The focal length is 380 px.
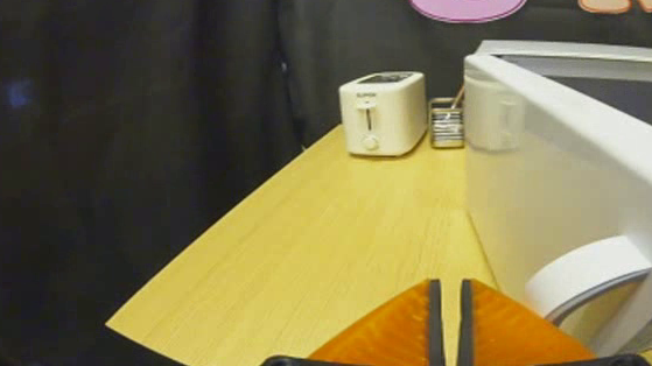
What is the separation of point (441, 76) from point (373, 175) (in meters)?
0.347

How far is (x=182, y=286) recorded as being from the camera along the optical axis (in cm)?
38.7

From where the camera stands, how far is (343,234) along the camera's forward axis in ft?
1.455

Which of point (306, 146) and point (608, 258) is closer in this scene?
point (608, 258)

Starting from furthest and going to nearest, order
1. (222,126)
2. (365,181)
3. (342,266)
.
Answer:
(222,126)
(365,181)
(342,266)

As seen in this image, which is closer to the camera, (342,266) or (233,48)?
(342,266)

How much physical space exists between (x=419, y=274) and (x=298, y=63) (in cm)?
67.1

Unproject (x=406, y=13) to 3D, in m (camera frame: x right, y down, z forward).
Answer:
(0.151, -0.413, 0.710)

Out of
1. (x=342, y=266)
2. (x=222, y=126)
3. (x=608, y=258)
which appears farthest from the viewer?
(x=222, y=126)

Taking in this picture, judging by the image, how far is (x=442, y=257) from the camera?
0.367 meters

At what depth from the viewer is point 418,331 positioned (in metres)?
0.103

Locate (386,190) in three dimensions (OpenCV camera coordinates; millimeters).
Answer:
(87, 13, 531)

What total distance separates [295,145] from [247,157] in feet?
0.522

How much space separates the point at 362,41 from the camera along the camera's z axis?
0.786 meters

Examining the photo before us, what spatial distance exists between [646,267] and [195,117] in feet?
2.503

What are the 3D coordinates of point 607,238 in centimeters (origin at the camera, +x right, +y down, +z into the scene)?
(10.8, 2.9, 11.5)

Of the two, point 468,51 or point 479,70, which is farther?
point 468,51

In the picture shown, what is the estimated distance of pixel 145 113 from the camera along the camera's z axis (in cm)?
63.4

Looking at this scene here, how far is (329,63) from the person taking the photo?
2.773ft

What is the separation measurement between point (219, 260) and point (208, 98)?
445 millimetres

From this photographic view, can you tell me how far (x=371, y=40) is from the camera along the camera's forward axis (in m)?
0.776

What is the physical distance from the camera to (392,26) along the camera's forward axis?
0.739 metres

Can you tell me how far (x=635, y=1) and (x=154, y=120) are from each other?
0.993m
